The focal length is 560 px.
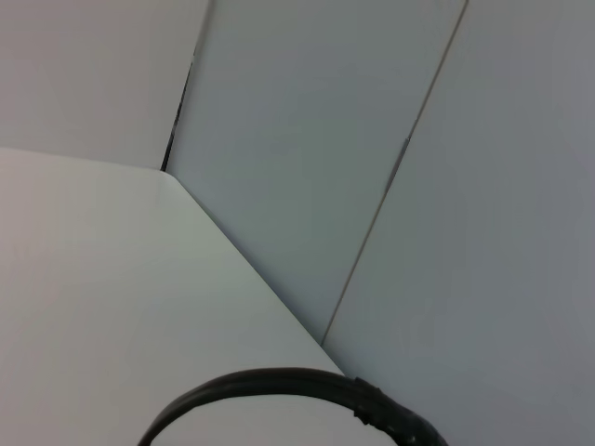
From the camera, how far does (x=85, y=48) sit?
0.648m

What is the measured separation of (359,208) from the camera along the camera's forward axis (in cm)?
49.8

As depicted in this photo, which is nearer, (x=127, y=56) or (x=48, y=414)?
(x=48, y=414)

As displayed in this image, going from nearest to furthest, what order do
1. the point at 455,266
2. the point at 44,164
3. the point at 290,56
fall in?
1. the point at 455,266
2. the point at 290,56
3. the point at 44,164

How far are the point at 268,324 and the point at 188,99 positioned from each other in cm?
36.2

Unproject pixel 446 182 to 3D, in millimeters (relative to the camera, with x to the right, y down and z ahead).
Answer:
(108, -32, 427)

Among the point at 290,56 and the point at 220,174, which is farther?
the point at 220,174

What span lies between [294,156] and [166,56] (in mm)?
249

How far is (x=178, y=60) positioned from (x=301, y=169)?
0.264 m

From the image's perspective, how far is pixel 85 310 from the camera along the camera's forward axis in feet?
1.424

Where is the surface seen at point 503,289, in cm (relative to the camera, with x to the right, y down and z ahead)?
(13.7, 4.5, 38.9)

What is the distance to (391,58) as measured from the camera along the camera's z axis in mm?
474

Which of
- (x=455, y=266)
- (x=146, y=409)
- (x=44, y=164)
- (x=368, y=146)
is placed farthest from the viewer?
(x=44, y=164)

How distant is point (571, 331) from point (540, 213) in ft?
0.251

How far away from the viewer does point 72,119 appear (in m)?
0.682

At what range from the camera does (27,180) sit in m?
0.602

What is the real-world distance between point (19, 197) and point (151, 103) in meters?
0.222

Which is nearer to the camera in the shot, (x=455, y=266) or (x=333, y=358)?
(x=455, y=266)

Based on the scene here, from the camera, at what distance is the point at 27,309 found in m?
0.411

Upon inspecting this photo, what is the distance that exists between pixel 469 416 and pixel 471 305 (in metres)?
0.079

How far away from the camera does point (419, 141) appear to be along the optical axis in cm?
44.9

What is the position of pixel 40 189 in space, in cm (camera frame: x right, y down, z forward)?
(-27.5, -3.7, 59.5)

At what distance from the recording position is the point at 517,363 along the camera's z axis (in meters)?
0.379
